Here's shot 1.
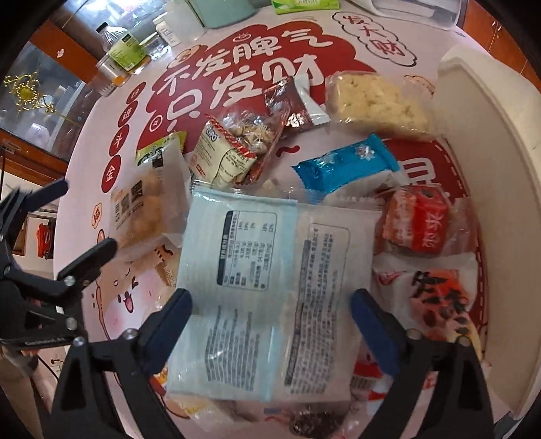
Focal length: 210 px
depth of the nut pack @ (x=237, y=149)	13.0 cm
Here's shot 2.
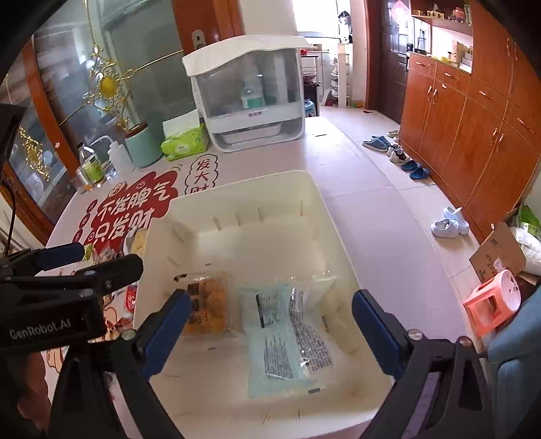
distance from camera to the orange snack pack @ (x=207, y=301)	23.0 cm
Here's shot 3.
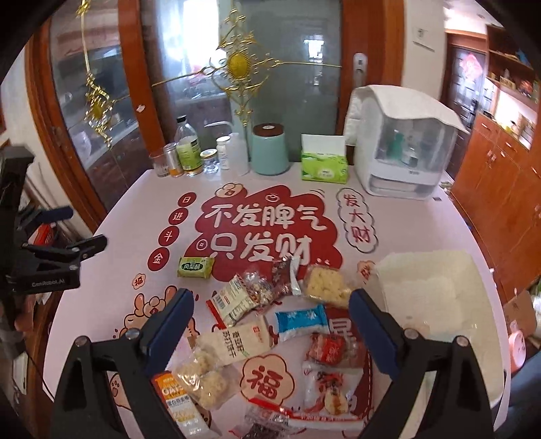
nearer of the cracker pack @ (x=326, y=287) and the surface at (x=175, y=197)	The cracker pack @ (x=326, y=287)
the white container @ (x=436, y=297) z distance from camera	30.0 cm
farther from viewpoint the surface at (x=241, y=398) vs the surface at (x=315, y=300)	The surface at (x=315, y=300)
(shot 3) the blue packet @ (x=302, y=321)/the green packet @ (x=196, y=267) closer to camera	The blue packet
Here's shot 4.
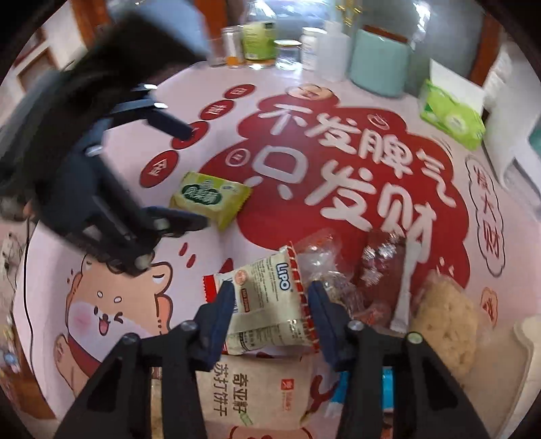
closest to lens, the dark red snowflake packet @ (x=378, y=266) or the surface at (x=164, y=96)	The dark red snowflake packet @ (x=378, y=266)
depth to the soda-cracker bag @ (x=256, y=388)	11.2 cm
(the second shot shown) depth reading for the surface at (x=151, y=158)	55.9 cm
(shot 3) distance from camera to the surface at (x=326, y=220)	46.1 cm
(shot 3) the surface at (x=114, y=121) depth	110.3 cm
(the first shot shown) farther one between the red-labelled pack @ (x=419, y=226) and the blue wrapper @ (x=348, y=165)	The blue wrapper
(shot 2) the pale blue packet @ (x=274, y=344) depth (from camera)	20.4 cm
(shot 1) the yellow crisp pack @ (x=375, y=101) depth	12.8 cm
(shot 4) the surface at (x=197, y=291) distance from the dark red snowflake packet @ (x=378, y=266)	14.7 cm
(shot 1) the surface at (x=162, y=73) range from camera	26.8 cm
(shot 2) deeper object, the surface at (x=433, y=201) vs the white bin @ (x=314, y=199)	The surface at (x=433, y=201)
